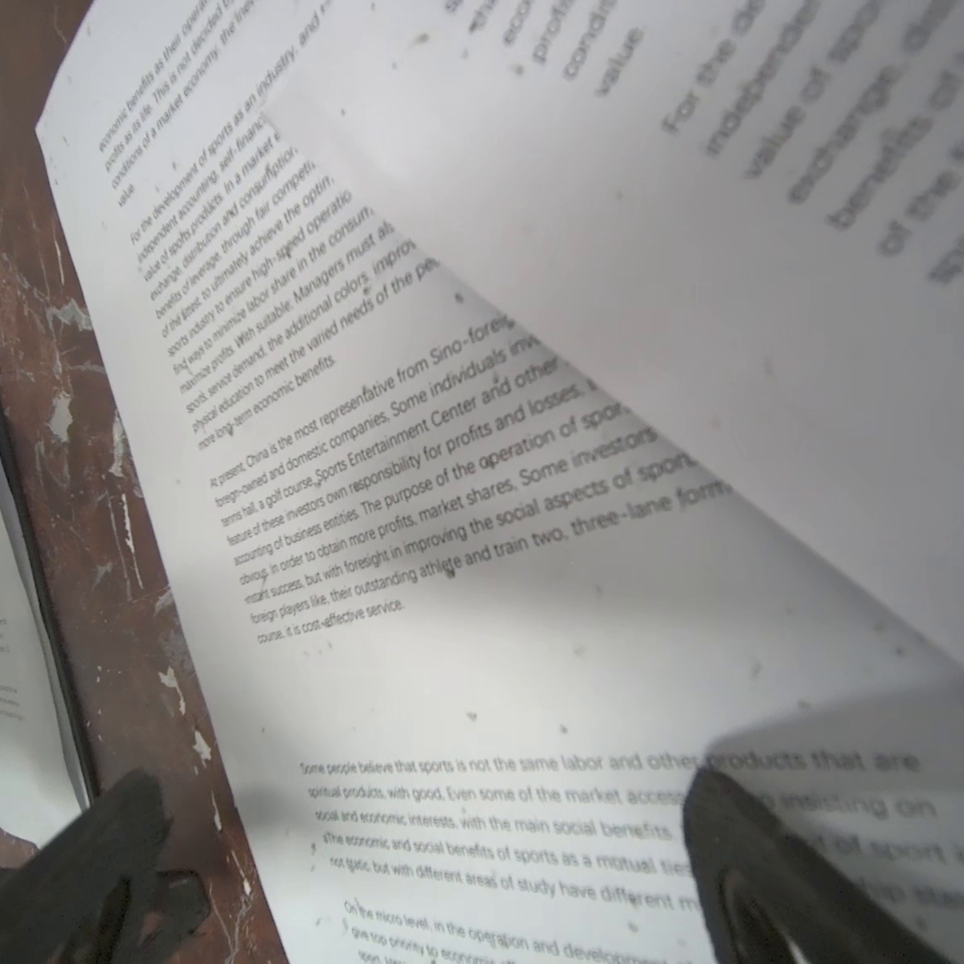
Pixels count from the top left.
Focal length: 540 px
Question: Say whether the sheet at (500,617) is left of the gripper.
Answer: no

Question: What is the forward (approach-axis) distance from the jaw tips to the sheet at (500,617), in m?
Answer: 0.03 meters.

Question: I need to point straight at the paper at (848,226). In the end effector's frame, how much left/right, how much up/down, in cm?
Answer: It's 6 centimeters to the right and 8 centimeters up.

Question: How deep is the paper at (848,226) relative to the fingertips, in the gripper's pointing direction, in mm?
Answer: Approximately 17 millimeters.

